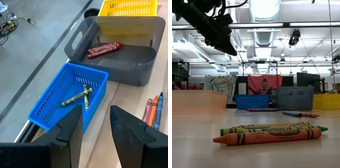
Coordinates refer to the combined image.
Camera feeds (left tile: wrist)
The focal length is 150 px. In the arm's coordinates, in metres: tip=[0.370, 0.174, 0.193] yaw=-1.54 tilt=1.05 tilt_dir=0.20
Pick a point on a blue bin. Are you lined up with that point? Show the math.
Blue bin: at (72, 95)
Spot straight below the gripper: (122, 165)
Offset right in the picture ≈ -0.092 m
Offset up in the picture ≈ 0.156 m
Picture right, in the arm's axes = (cos(yaw), sin(yaw)) = (cos(-1.54), sin(-1.54)) = (0.031, -1.000)
Picture up, in the arm's axes = (-sin(yaw), cos(yaw)) = (1.000, 0.031)
Move = offset right * picture right + offset up * picture up = -0.092 * (0.031, -1.000) + 0.156 * (1.000, 0.031) = (0.153, 0.097) m
Target = tip + move = (0.370, 0.174) + (0.153, 0.097) = (0.523, 0.271) m
Distance to move = sqrt(0.153^2 + 0.097^2) = 0.181 m
Lined up (within 0.02 m)? 0.181 >= 0.02, so no
